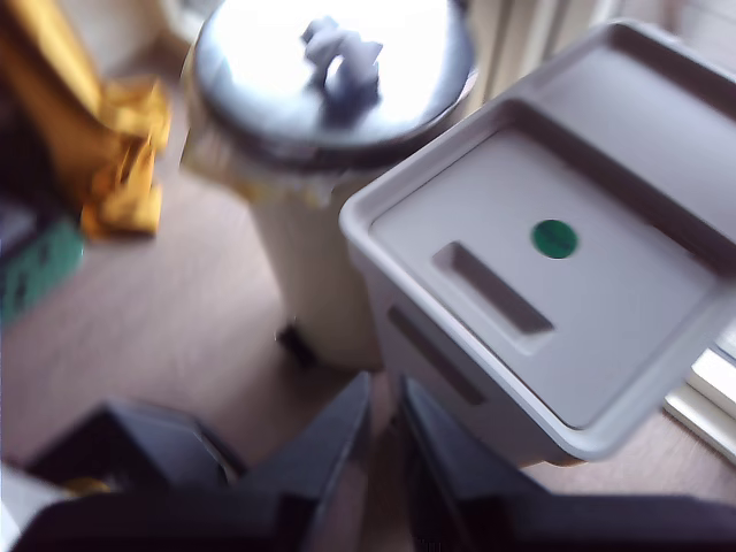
Pixel column 274, row 290 is farther from the camera than the lid seen at column 541, row 270 by 74.4 cm.
Between the paper ball seen at column 339, row 58 and pixel column 699, row 263, the one that comes first in depth is pixel column 699, row 263.
Measured point to point, pixel column 667, row 96 and the paper ball seen at column 339, row 58 are 30.7 cm apart.
Looking through the camera, pixel column 695, row 121 is about 46.7 cm away.
The scene depth at pixel column 667, row 96 is 48.4 cm.
